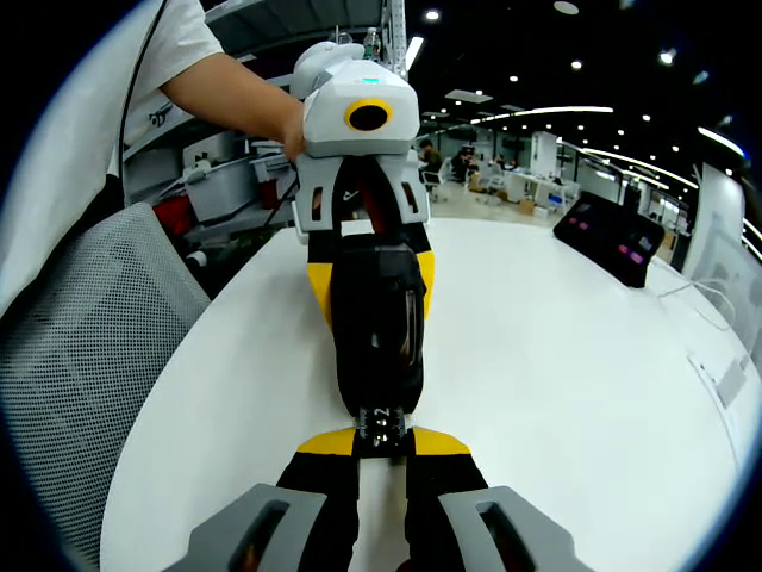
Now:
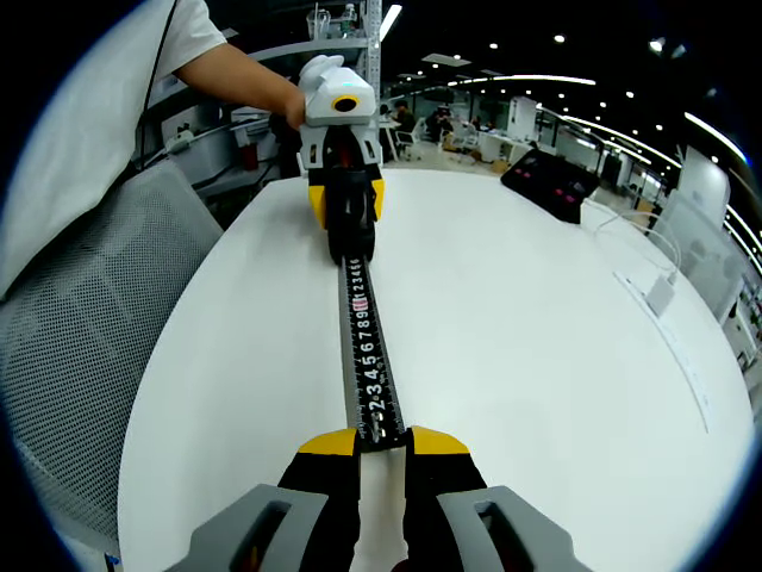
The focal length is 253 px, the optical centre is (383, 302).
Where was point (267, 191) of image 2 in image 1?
[272, 245]
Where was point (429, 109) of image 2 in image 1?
[454, 148]
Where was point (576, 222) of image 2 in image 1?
[641, 285]
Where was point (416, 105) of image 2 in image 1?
[441, 144]
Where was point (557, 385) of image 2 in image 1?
out of view
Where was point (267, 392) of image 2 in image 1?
out of view
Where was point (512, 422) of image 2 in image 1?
out of view
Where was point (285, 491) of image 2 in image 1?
on the gripper
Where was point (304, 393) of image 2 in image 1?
out of view
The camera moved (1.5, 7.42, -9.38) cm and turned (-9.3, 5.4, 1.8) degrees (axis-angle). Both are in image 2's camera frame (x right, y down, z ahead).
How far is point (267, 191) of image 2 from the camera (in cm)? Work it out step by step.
In image 1: (272, 245)
Lens distortion: too large to triangulate
Depth ≈ 46.0 cm
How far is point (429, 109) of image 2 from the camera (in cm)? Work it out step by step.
In image 1: (454, 148)
Lens distortion: too large to triangulate
Depth ≈ 433.0 cm
